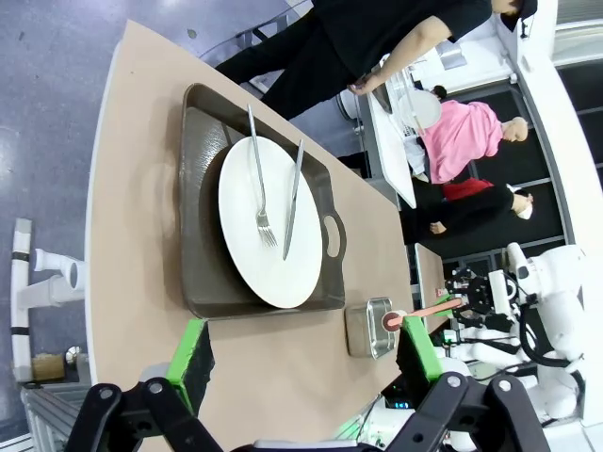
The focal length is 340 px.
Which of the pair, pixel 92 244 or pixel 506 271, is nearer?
pixel 92 244

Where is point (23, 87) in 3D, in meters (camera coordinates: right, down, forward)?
(-0.891, -0.461, 0.761)

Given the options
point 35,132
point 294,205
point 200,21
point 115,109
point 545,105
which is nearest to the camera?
point 115,109

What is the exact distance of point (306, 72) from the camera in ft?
3.608

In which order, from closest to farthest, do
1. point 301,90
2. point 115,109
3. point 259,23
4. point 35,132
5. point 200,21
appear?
point 115,109
point 35,132
point 301,90
point 200,21
point 259,23

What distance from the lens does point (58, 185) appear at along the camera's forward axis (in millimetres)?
867

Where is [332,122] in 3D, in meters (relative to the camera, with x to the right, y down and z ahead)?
(0.282, -0.977, 2.990)

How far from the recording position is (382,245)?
1.011m

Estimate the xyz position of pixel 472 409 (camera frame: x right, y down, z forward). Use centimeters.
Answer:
(5.4, 5.6, 8.8)

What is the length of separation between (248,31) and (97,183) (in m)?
2.060

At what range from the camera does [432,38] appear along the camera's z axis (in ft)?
2.878

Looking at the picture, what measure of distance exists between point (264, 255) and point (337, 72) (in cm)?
84.8

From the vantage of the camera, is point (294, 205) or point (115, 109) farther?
point (294, 205)

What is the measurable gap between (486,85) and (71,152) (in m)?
4.000

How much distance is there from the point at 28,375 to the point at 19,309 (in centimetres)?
18.4

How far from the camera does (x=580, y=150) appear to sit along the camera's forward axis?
2.587 metres

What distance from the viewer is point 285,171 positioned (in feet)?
1.811

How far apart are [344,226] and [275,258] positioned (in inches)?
10.27

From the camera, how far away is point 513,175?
10.065 feet

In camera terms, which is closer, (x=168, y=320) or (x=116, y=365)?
(x=116, y=365)

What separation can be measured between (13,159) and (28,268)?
32.8 cm

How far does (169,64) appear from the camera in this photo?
38.8cm

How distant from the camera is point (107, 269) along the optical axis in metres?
0.277
